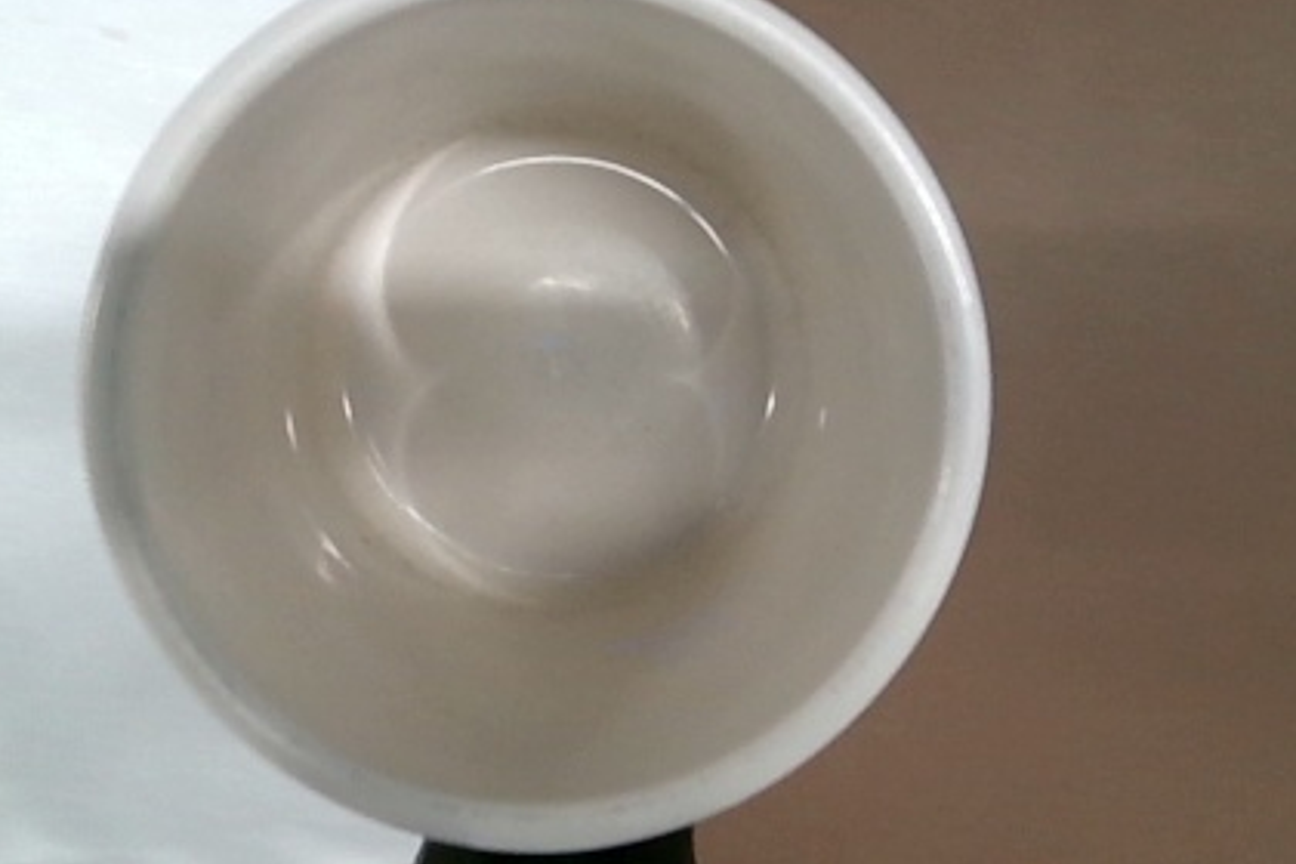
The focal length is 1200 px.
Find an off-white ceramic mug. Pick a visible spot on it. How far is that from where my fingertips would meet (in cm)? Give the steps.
Where the fingertips would meet: pixel (570, 813), depth ≈ 16.4 cm
Off-white ceramic mug: pixel (541, 371), depth ≈ 20.5 cm
Ahead = object depth - fingertip depth = 20.5 - 16.4 = 4.1 cm
Right of the fingertips ≈ -0.8 cm
Down from the fingertips ≈ -6.1 cm
Straight-line distance = √(ahead² + right² + down²) = √(4.1² + (-0.8)² + (-6.1)²) = 7.4 cm
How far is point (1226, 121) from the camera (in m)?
0.34
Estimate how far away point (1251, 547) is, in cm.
35.5
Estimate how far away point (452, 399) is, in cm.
20.4
